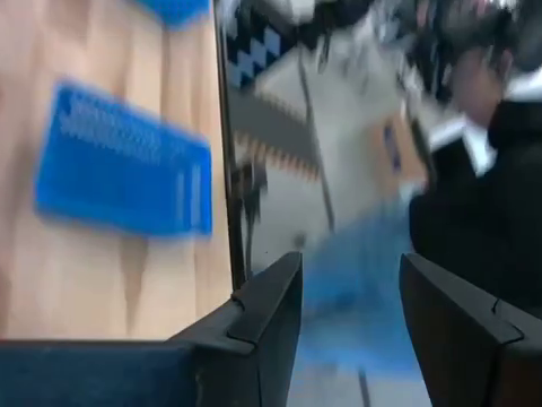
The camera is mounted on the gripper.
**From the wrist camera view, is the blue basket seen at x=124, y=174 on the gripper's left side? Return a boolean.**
True

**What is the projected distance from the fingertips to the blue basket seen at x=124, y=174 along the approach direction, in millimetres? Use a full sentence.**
For the fingertips to be even with the blue basket seen at x=124, y=174, the arm must advance 270 millimetres.

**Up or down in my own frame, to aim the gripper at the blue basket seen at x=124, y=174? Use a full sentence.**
In gripper coordinates, pointing straight at the blue basket seen at x=124, y=174 requires the gripper to move down.

